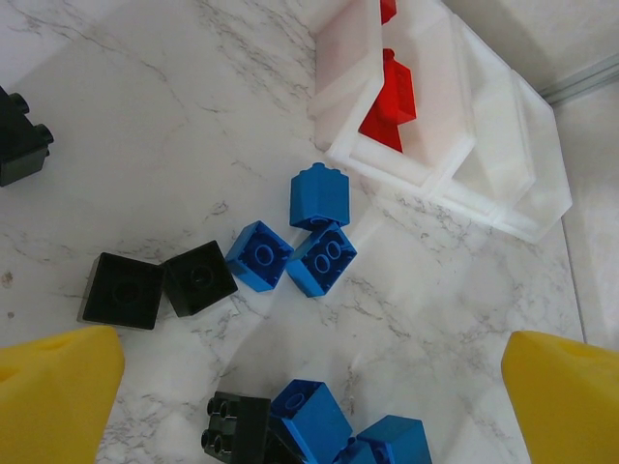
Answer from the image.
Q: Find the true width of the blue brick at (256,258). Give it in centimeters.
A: 3.4 centimeters.
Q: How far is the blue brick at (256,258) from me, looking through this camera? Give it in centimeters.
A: 23.0 centimeters.
